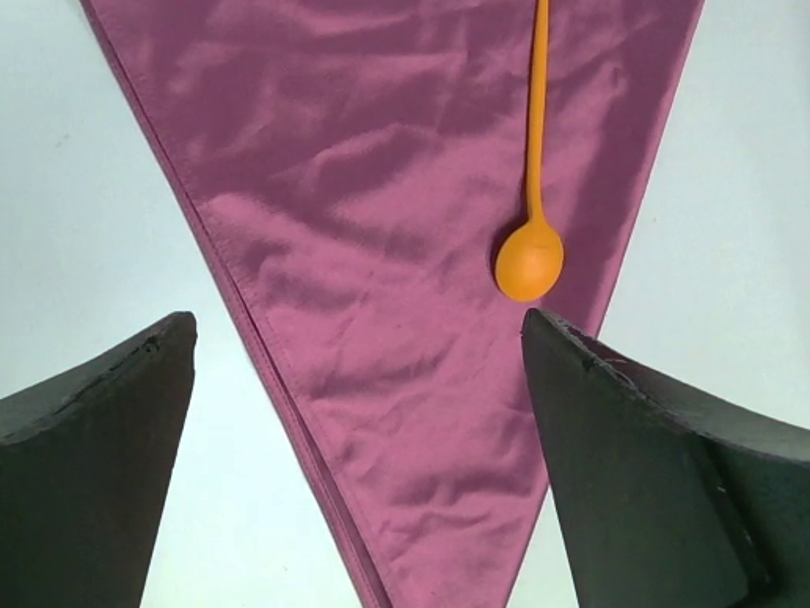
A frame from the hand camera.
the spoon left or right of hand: right
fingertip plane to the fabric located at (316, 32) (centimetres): 19.1
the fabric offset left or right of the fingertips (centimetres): 2.1 left
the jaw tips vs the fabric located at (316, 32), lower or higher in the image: lower
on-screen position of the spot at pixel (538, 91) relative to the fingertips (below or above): above
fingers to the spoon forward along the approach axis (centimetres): 12.7
